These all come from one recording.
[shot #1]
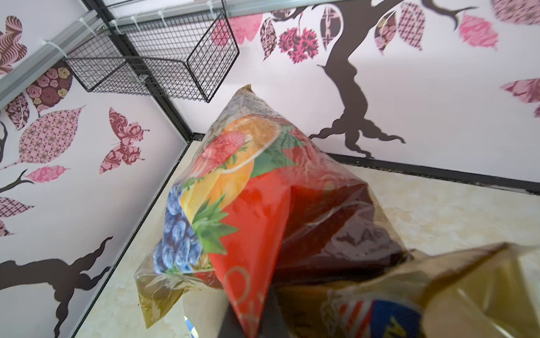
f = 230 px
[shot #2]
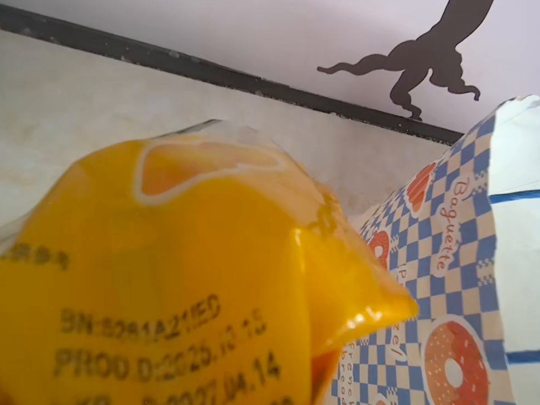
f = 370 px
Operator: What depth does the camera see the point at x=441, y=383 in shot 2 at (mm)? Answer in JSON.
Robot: {"estimate_mm": 186}
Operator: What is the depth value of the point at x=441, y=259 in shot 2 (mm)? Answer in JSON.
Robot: {"estimate_mm": 206}
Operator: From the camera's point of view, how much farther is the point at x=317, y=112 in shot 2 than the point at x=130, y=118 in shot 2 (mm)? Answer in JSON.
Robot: {"estimate_mm": 79}
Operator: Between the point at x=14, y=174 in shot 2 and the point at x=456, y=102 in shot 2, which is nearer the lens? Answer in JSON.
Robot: {"estimate": "point at x=14, y=174 in shot 2"}
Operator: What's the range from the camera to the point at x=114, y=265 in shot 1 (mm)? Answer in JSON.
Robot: {"estimate_mm": 667}
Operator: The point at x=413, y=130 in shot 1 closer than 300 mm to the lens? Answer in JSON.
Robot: {"estimate": false}
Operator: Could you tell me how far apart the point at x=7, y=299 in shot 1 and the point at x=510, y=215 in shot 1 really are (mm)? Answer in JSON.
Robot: {"estimate_mm": 1054}
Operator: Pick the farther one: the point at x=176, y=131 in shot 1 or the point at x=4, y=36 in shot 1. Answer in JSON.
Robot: {"estimate": "point at x=176, y=131 in shot 1"}
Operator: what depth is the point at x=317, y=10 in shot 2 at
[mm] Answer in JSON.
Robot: {"estimate_mm": 434}
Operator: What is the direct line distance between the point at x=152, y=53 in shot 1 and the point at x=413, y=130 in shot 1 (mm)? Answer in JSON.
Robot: {"estimate_mm": 677}
